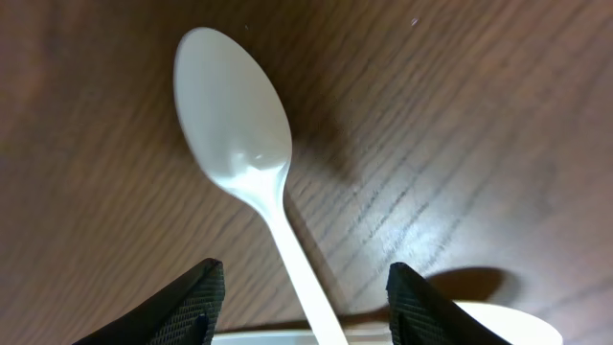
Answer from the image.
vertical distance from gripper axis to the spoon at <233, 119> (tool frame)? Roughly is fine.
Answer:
0.04 metres up.
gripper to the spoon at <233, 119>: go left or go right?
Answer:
Left.
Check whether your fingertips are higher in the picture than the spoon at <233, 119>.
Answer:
No.
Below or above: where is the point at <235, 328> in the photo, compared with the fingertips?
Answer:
Below.
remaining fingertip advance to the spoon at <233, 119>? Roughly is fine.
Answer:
About 0.04 metres.
